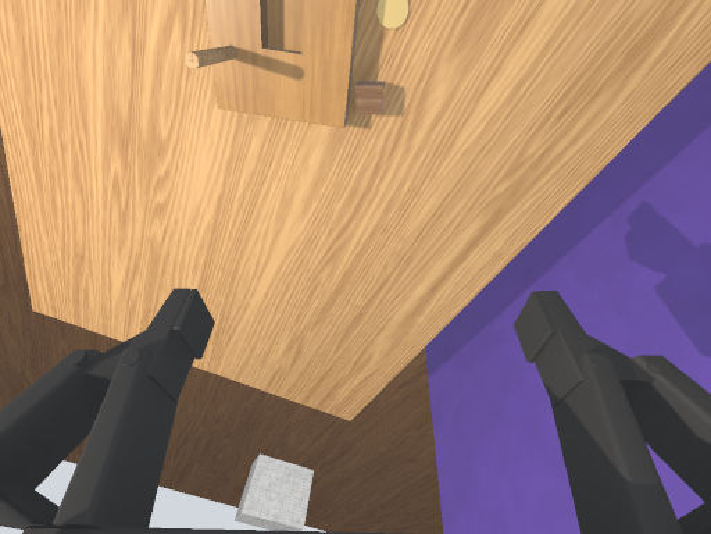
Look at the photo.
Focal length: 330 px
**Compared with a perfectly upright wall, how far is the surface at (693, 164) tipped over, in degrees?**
about 0°

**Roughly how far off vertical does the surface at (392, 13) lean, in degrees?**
about 90°

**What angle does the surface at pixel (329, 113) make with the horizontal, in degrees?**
about 0°

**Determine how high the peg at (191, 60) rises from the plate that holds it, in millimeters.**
about 67 millimeters

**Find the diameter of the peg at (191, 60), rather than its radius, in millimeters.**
about 9 millimeters

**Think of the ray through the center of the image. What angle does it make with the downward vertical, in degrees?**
about 37°

